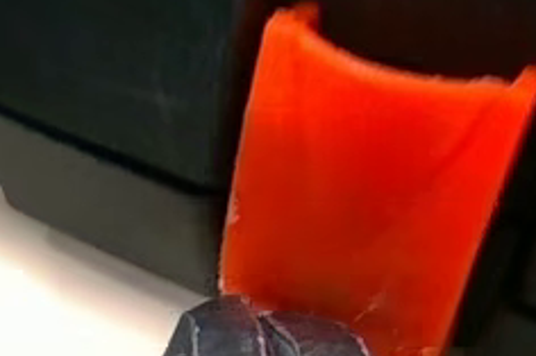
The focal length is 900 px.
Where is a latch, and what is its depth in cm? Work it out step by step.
Location: (378, 198)
Opposite edges: (238, 146), (486, 228)
Size in the image = √((486 - 238)² + (228 - 146)²) = 261 px
True size ≈ 2.6 cm
Distance from the camera = focal length · true size / size in the image = 900 · 2.6 / 261 = 9.0 cm
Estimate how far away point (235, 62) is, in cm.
9.1
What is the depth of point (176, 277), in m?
0.131
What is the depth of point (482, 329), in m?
0.106
